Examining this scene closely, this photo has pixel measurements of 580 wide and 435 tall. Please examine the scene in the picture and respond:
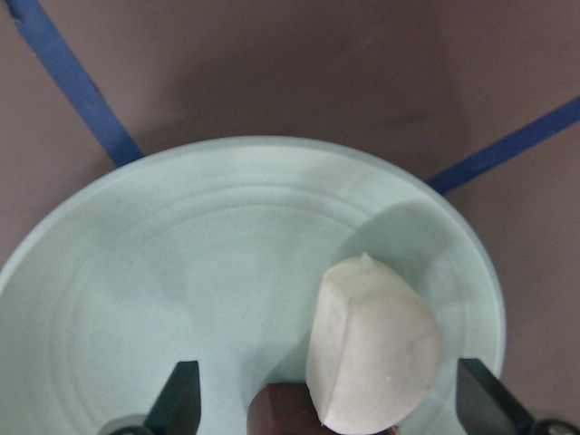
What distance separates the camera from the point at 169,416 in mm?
112

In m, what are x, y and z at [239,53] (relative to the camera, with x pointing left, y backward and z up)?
(0.018, -0.141, 0.055)

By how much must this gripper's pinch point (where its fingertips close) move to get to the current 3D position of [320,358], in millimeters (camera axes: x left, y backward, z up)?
(2, -1, 4)

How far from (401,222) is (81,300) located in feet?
0.41

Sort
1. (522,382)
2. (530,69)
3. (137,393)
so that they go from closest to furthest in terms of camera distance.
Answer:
(530,69) < (137,393) < (522,382)

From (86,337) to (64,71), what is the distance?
0.10 meters

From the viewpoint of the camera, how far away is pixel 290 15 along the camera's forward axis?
0.14 m

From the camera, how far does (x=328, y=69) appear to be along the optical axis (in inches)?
5.81

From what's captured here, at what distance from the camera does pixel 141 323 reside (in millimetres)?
168

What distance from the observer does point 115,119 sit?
0.14 m

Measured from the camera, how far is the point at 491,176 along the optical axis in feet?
0.56

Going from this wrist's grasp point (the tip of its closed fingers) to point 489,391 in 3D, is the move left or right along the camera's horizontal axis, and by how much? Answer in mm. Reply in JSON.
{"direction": "right", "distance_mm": 45}

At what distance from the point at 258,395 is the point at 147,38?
0.15 meters

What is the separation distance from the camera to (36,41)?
0.13m

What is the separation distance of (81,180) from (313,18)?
98 mm

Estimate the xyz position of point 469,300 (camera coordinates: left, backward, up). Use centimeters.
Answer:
(-7.2, -17.2, -3.4)

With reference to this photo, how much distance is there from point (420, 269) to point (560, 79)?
0.301 feet

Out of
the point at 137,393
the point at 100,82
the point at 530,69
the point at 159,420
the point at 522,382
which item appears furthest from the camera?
the point at 522,382

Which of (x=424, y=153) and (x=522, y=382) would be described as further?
(x=522, y=382)

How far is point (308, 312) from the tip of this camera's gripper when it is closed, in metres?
0.03

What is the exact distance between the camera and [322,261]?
0.17 meters

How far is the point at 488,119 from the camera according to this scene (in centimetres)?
16.3

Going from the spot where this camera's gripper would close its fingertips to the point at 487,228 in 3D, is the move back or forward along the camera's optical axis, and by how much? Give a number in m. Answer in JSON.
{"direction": "forward", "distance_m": 0.020}

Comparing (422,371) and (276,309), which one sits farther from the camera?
(276,309)

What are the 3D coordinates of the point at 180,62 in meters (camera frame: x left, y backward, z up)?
(0.038, -0.140, 0.051)

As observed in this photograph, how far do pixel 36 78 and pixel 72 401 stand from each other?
0.13 metres

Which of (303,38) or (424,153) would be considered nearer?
(303,38)
